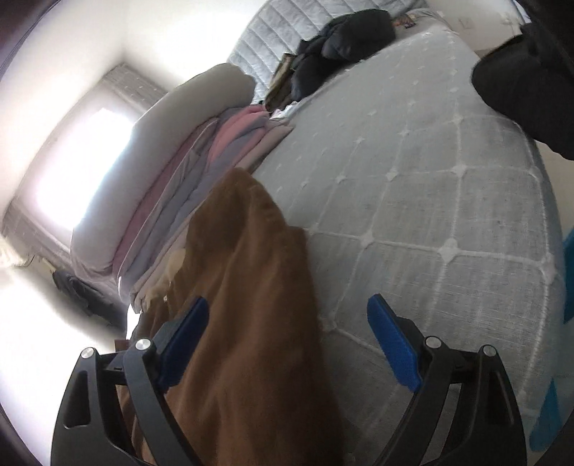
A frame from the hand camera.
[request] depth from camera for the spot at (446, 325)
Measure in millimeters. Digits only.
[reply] 97
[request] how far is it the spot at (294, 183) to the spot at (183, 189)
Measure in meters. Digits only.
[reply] 0.497
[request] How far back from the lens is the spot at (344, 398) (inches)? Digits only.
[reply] 4.5
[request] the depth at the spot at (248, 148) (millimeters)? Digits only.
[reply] 629
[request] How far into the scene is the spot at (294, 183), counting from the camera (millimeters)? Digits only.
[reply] 354
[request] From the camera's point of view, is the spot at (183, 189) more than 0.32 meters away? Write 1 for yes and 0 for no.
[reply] 1
